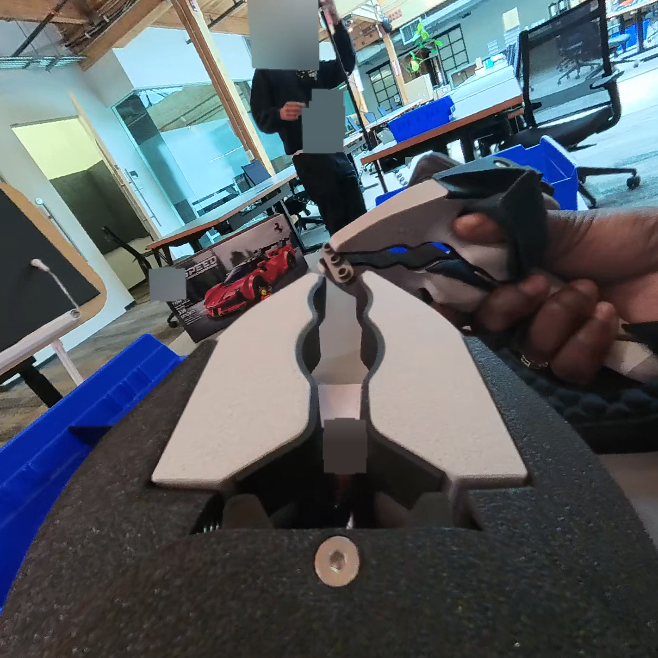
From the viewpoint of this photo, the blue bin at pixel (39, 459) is 380 mm away.
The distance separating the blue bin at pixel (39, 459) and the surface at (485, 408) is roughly 447 mm.
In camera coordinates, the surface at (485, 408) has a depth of 76 mm.
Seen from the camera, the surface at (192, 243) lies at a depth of 2699 mm.
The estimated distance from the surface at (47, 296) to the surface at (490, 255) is 579 mm.
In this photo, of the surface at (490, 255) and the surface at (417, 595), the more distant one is the surface at (490, 255).
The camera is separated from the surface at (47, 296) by 518 mm.
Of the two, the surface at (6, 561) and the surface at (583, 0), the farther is the surface at (583, 0).
